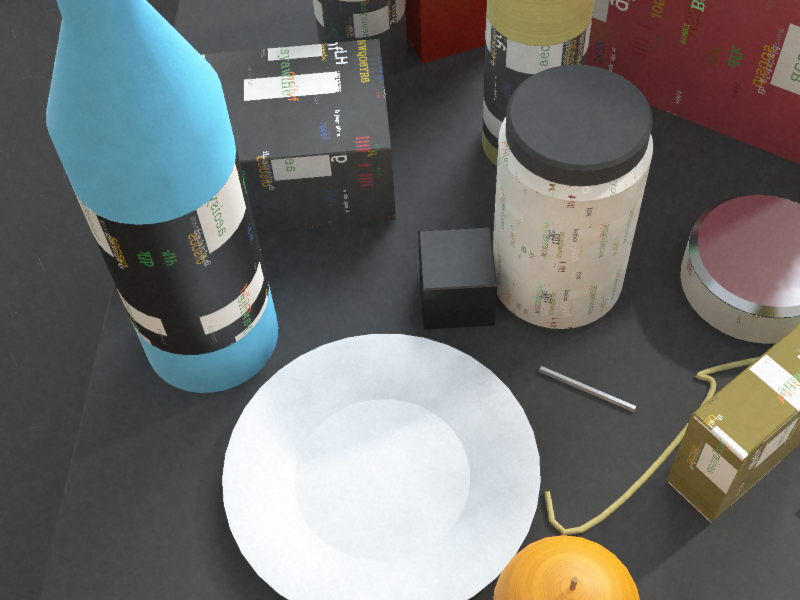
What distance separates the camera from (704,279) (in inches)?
23.39

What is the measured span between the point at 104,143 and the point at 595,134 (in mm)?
224

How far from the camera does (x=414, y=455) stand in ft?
1.878

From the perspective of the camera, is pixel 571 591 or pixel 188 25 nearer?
pixel 571 591

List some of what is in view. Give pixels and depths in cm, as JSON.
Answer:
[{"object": "cube", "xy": [457, 278], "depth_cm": 59.1}]

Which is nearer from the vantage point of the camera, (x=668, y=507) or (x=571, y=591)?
(x=571, y=591)

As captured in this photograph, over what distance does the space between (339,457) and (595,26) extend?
0.319 m

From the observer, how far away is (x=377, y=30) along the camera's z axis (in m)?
0.699

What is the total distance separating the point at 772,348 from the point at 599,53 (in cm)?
26.2

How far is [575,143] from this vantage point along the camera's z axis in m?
0.512

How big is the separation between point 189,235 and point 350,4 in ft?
0.820

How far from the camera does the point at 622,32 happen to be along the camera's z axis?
0.679 metres

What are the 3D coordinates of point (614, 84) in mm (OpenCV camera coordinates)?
(105, -105, 533)

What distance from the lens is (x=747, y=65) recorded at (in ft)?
2.115

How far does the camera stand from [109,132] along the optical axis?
0.441 metres

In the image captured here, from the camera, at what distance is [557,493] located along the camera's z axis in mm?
562

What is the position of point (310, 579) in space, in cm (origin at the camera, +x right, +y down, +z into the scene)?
(-4.3, 13.5, 52.8)

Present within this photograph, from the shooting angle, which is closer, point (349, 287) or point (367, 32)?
point (349, 287)
